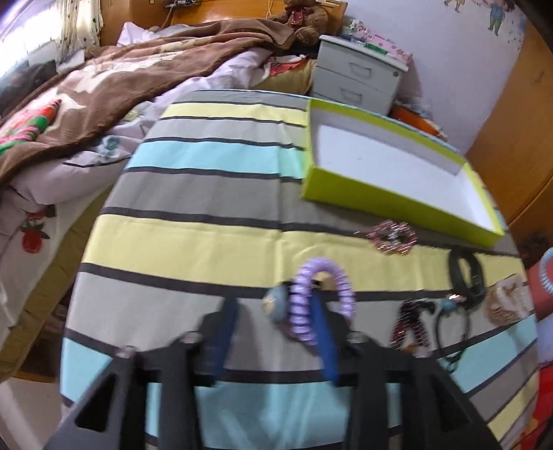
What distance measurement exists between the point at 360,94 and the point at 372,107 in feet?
0.27

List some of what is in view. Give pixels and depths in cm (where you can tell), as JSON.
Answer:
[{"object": "black ring", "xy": [465, 278]}, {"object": "striped table cloth", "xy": [204, 191], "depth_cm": 17.3}, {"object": "pink bead bracelet", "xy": [391, 238]}, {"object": "purple coil hair tie", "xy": [323, 289]}]

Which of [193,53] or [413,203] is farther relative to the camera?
[193,53]

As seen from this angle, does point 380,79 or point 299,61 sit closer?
point 380,79

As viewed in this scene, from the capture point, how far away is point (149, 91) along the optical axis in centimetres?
38.0

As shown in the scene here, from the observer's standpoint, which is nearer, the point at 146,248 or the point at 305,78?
the point at 146,248

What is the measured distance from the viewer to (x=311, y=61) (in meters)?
0.84

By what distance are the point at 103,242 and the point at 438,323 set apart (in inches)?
10.67

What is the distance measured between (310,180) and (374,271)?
84 millimetres

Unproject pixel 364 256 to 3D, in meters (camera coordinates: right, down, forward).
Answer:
(0.067, 0.023, 0.160)

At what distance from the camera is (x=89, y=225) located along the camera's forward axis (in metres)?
0.34

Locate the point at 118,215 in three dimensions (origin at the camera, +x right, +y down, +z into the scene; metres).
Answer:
(-0.127, -0.010, 0.147)

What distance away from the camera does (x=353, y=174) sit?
0.21m

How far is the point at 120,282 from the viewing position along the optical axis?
0.390 ft

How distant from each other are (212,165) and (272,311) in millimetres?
137

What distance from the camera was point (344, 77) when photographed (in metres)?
0.81

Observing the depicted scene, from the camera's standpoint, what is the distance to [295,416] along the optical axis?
0.09m

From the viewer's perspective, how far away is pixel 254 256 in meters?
0.15
